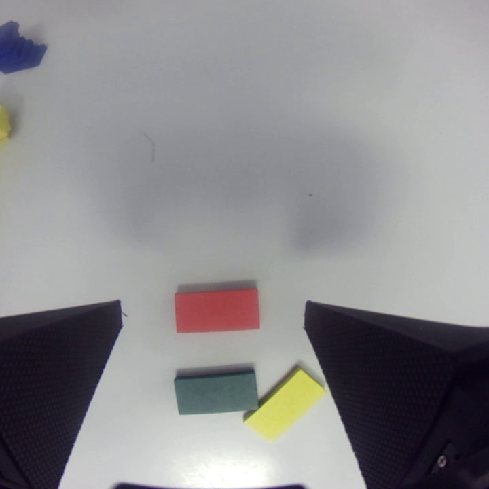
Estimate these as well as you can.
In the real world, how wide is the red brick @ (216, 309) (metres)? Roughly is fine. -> 0.02
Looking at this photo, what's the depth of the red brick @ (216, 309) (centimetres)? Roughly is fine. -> 15
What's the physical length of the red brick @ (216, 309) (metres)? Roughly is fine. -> 0.04
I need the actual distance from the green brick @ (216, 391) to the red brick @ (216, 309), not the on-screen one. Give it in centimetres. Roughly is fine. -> 4
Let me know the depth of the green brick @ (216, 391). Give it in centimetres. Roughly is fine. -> 14
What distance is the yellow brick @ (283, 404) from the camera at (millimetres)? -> 139
